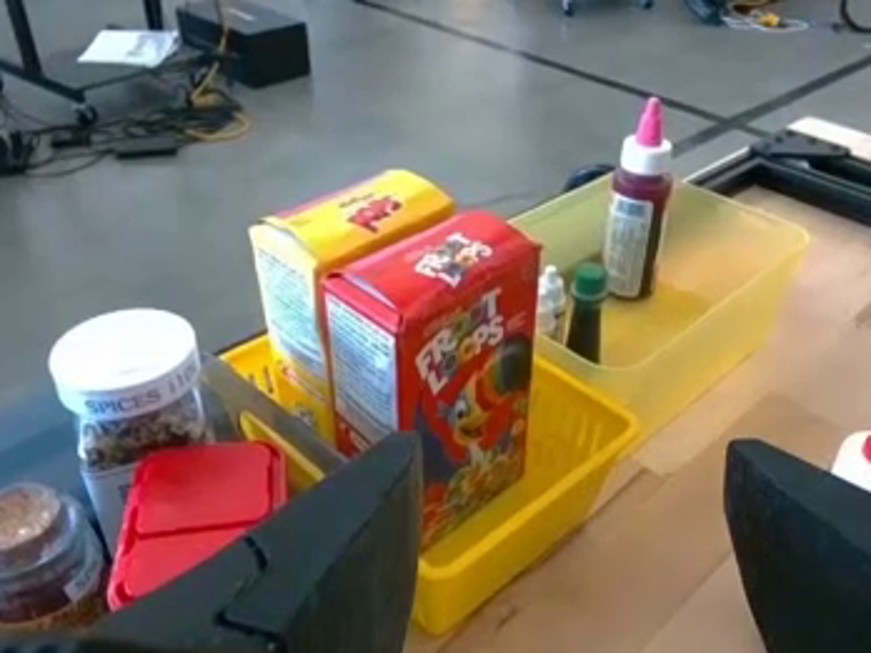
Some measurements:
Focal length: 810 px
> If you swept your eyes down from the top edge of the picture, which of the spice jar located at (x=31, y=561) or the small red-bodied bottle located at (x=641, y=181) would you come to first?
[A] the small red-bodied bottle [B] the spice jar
A
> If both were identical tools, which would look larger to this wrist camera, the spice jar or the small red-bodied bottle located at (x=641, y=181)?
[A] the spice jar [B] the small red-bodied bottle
A
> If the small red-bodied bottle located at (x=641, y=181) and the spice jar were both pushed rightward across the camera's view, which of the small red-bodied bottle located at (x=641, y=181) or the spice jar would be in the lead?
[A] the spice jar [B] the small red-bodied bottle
B
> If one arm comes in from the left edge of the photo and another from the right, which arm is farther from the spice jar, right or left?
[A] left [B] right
B
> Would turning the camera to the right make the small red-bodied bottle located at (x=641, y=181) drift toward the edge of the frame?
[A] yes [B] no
B
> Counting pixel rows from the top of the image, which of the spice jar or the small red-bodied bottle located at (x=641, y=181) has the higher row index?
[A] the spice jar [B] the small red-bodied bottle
A
